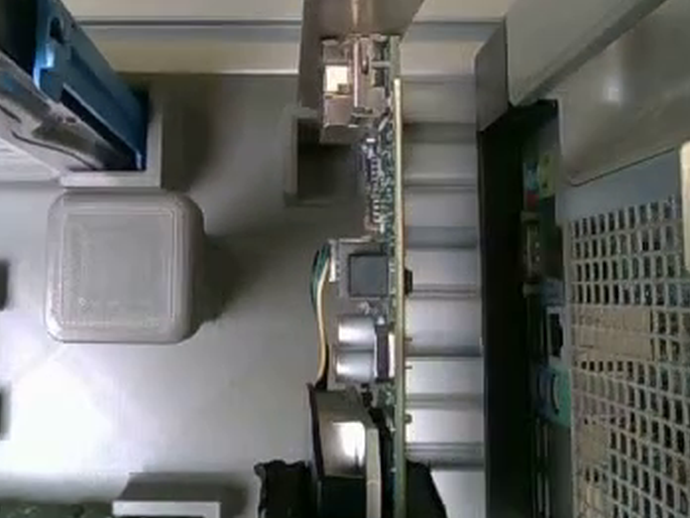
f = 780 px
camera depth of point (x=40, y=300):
11.1 inches
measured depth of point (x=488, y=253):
11.1 inches
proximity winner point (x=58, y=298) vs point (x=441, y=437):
point (x=58, y=298)
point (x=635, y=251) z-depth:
7.7 inches
